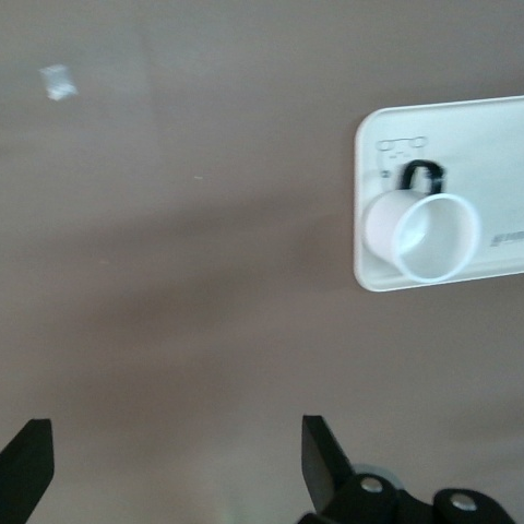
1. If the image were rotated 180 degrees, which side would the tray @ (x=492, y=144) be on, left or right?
Left.
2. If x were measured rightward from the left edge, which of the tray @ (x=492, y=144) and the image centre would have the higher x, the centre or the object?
The object.
